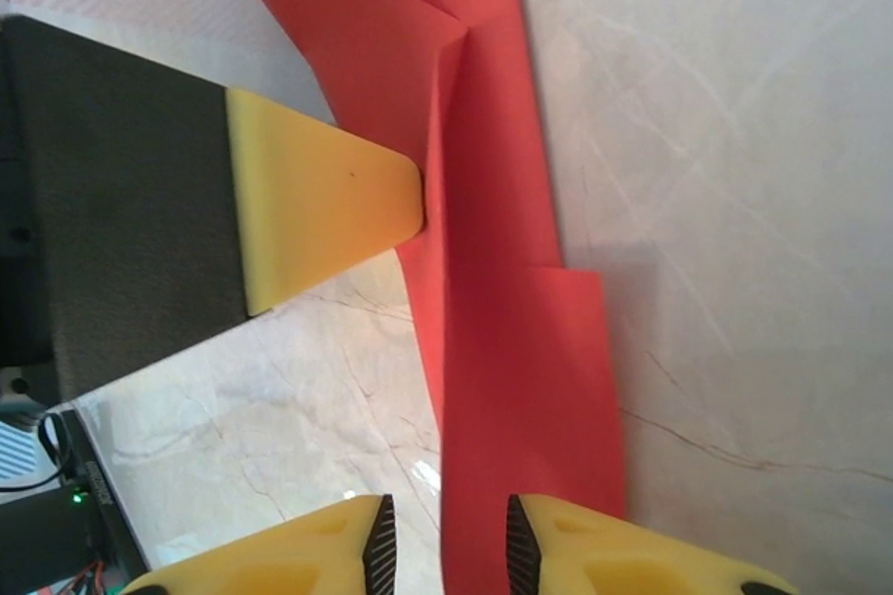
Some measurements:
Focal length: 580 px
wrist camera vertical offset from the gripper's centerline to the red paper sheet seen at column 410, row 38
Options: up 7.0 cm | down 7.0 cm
up 7.0 cm

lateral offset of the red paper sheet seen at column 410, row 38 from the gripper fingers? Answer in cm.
left 0.8 cm

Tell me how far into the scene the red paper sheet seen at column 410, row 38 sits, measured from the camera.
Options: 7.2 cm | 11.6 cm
11.6 cm

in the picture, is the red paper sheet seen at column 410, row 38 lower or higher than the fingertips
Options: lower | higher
higher

